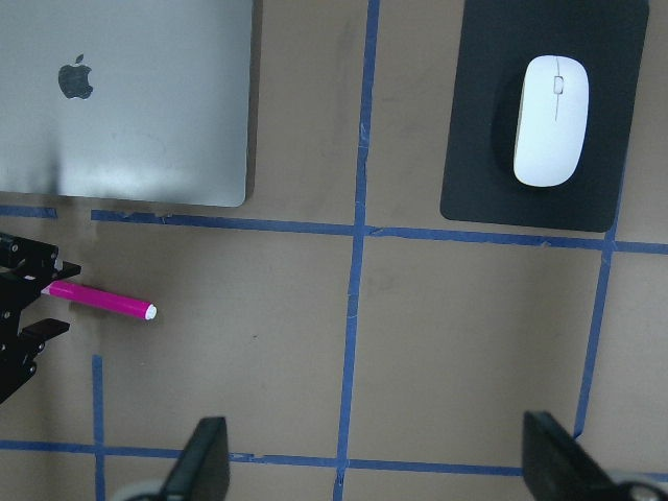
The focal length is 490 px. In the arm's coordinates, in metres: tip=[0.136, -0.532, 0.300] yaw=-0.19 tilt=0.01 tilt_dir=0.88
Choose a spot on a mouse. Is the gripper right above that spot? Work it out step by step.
Mouse: at (555, 89)
Going straight down, the gripper lands at: (347, 279)
Error right in the image ≈ 0.180 m
Error up in the image ≈ 0.166 m
Image right, in the arm's axes = (cos(yaw), sin(yaw)) = (cos(-0.19), sin(-0.19)) = (0.982, -0.189)
Image up, in the arm's axes = (-sin(yaw), cos(yaw)) = (0.189, 0.982)
Move = error right × image right + error up × image up = 0.180 × (0.982, -0.189) + 0.166 × (0.189, 0.982) = (0.208, 0.129) m
New position = tip + move = (0.136, -0.532) + (0.208, 0.129) = (0.344, -0.403) m
Distance to move = √(0.208² + 0.129²) = 0.245 m
Lined up (within 0.02 m)? 0.245 ≥ 0.02, so no
